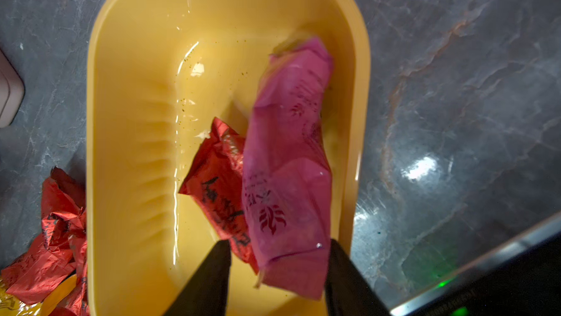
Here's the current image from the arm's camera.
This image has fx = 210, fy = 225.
(1) Q: in the tool frame, how should the end effector translate to align with the red tea bag at x=213, y=180? Roughly is fine.
Solution: 4 cm to the left, 0 cm up
(2) Q: in the tool frame, how should the end effector translate to align with the pink packet at x=290, y=98? Roughly is fine.
Solution: 1 cm to the right, 5 cm up
(3) Q: in the tool frame, how should the end effector translate to align with the shallow mustard-yellow plastic storage box at x=192, y=24? Roughly is fine.
Solution: 6 cm to the left, 9 cm up
